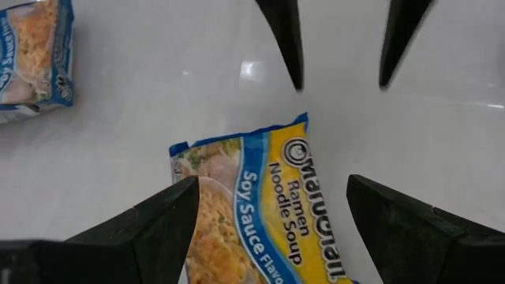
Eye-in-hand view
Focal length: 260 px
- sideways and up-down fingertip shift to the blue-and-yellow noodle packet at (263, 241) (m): left 0.004 / down 0.064
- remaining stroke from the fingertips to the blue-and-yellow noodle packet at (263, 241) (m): 0.041
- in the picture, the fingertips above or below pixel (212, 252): above
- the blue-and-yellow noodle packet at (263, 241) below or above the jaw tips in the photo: below
